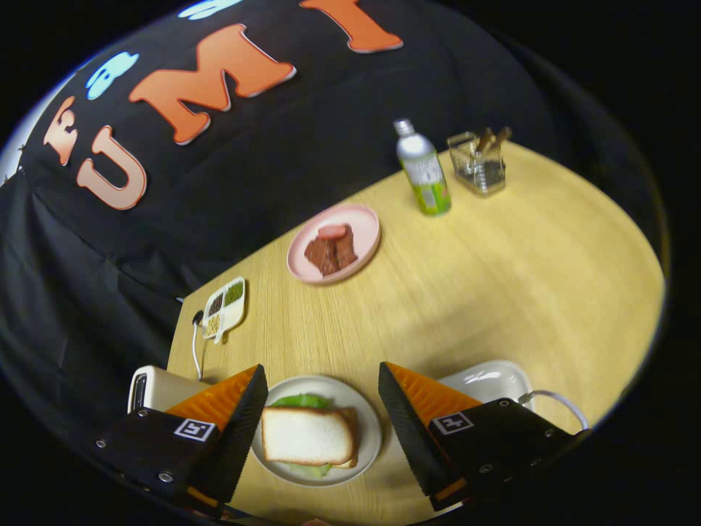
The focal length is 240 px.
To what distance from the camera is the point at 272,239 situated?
72.9cm

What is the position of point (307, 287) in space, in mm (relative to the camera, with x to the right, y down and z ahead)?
(-85, 55, 461)

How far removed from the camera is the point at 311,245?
1.687ft

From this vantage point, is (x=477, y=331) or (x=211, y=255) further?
(x=211, y=255)

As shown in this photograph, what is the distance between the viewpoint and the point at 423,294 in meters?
0.34

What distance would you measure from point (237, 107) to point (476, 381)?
26.79 inches

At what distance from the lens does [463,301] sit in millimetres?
306

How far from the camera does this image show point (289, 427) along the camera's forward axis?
0.23 m

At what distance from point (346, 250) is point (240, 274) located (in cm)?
33.0

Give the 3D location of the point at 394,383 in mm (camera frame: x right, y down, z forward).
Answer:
(26, 74, 114)

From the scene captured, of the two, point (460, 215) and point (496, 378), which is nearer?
point (496, 378)

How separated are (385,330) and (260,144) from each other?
1.682ft

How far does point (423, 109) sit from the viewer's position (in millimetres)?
420

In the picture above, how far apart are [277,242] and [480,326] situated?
536 millimetres

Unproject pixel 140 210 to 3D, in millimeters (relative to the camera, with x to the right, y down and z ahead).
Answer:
(-664, -211, 533)

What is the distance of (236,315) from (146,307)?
0.64 meters

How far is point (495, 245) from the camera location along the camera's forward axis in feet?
1.10

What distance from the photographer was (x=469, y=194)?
0.43 metres

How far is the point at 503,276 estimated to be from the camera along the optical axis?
29.9 cm

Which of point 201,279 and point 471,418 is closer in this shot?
point 471,418

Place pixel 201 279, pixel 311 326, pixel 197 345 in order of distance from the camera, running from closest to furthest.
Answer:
pixel 311 326
pixel 197 345
pixel 201 279

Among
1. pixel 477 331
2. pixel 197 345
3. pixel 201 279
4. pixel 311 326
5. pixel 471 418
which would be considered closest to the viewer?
pixel 471 418

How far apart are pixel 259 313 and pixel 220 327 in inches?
4.40
